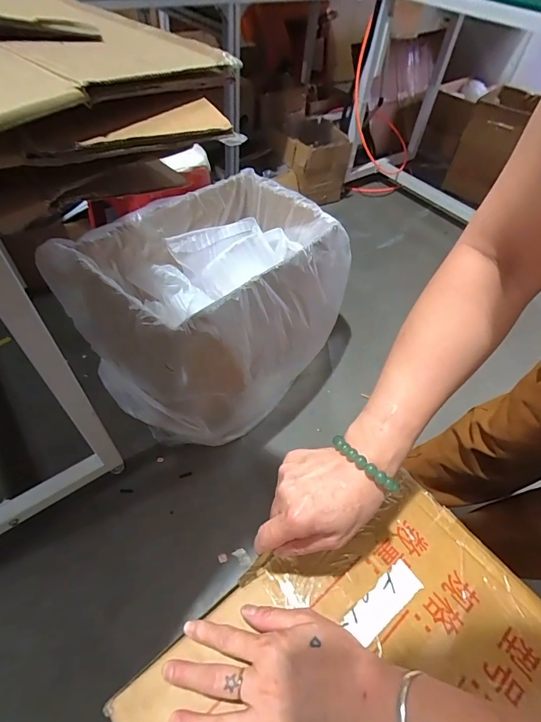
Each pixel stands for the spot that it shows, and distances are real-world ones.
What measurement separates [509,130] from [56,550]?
2.434 meters

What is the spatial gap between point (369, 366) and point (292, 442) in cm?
35.9

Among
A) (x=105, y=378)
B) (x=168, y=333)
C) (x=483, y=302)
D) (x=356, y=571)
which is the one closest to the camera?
(x=483, y=302)

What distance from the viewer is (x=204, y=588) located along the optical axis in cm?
80.5

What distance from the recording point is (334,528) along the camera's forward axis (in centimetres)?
29.0

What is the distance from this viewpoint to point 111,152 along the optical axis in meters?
0.257

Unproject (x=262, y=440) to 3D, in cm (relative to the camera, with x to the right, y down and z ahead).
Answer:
(-2.3, 21.8, 102.1)

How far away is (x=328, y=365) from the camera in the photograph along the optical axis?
1170mm

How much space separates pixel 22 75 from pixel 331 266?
766 millimetres

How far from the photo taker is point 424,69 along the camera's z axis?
2172 millimetres

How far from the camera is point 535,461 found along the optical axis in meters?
0.577

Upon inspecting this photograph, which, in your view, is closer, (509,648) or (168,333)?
(509,648)

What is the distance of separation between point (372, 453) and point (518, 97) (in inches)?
88.35

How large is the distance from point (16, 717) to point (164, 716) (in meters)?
0.614

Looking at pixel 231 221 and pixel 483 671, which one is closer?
pixel 483 671

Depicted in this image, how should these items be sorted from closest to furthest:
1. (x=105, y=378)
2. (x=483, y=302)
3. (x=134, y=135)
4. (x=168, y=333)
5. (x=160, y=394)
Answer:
(x=134, y=135) → (x=483, y=302) → (x=168, y=333) → (x=160, y=394) → (x=105, y=378)

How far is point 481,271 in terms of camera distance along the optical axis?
0.288m

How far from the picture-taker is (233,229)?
105.3 centimetres

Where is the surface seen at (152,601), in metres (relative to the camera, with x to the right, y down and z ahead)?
(-0.248, 0.507, 0.781)

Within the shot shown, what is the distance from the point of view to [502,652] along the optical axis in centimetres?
32.0

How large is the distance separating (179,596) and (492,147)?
2306mm

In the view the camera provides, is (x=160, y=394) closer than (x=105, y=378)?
Yes

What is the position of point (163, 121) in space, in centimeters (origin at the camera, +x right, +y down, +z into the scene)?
(-8.1, -18.2, 28.1)
